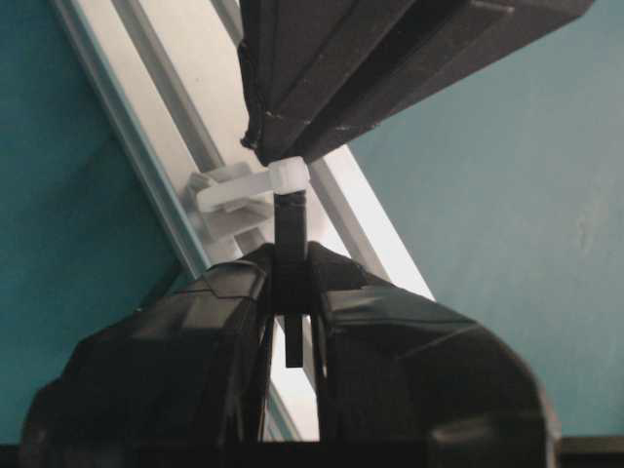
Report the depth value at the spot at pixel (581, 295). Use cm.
It's 23.3cm away.
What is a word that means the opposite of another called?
An antonym
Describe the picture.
Black gripper fingers hold a thin dark strip beside a small white plastic piece, above pale metal rails on a teal surface.
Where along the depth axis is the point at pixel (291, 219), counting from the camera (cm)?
Roughly 15.1cm from the viewpoint.
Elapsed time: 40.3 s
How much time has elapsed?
40.3 seconds have elapsed.
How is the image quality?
Slightly soft and grainy
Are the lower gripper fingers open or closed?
They are closed around a thin dark strip.
